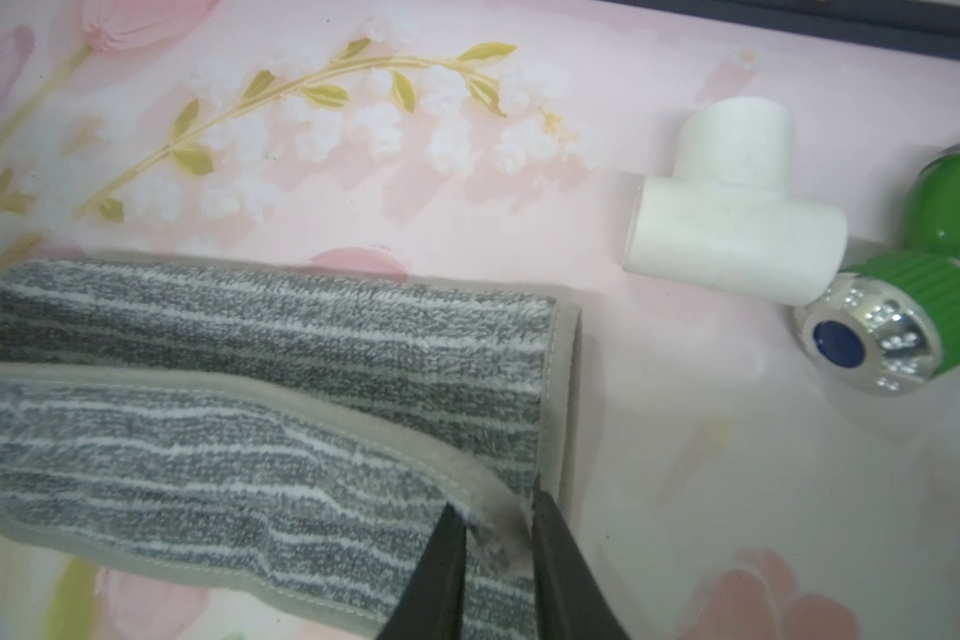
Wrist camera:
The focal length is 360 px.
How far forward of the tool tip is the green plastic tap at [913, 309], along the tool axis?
Approximately 28 millimeters.
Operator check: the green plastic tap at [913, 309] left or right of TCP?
Going by the photo, right.
